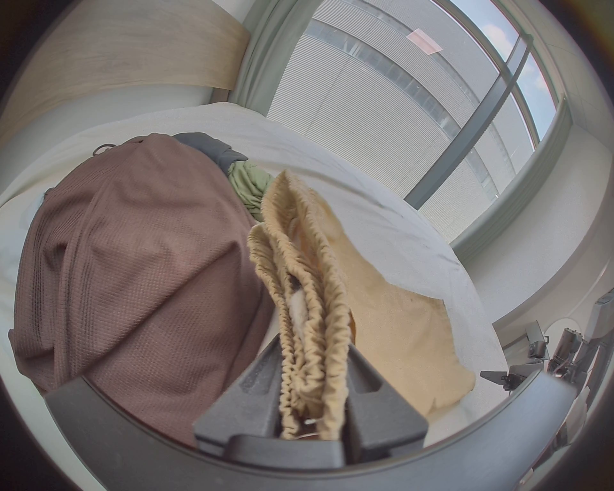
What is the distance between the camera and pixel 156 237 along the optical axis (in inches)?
4.02

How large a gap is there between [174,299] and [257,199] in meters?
0.178

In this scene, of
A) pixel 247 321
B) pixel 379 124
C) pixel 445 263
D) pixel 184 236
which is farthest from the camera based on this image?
pixel 379 124

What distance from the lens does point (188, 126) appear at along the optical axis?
1.089ft

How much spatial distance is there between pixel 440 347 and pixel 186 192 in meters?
0.457

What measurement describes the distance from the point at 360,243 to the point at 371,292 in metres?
0.139

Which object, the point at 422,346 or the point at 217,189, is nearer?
the point at 217,189

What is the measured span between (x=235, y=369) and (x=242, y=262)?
0.315 feet

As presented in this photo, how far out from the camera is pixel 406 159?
1.095m

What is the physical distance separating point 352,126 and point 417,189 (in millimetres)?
765

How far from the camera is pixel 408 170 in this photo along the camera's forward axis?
3.815 feet

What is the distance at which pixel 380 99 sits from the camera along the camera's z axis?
828mm

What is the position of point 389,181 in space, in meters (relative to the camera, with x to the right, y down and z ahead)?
(0.691, -0.539, 1.237)

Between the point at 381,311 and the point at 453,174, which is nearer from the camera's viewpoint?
the point at 381,311

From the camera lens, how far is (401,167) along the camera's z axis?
3.774ft

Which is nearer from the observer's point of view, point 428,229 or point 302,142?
point 302,142

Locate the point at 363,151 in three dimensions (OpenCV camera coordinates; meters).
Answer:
(0.418, -0.702, 1.088)

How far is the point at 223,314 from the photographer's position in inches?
4.95

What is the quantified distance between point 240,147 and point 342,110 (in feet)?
3.064

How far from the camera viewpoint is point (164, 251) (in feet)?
0.335

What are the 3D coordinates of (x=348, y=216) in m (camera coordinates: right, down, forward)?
(0.104, -0.074, 0.402)

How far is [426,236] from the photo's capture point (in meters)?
0.759

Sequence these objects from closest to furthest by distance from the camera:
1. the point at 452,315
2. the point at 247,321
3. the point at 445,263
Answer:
the point at 247,321
the point at 452,315
the point at 445,263
